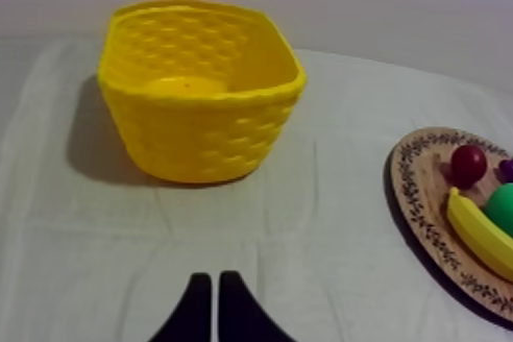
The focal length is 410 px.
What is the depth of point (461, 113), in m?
0.591
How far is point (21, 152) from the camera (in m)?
0.415
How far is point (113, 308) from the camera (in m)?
0.298
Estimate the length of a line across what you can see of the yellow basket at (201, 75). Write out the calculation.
Actual size ~ 17.3 cm
Edges: (99, 81), (294, 103)
Size in the image = sqrt((294 - 99)**2 + (103 - 81)**2) = 196 px
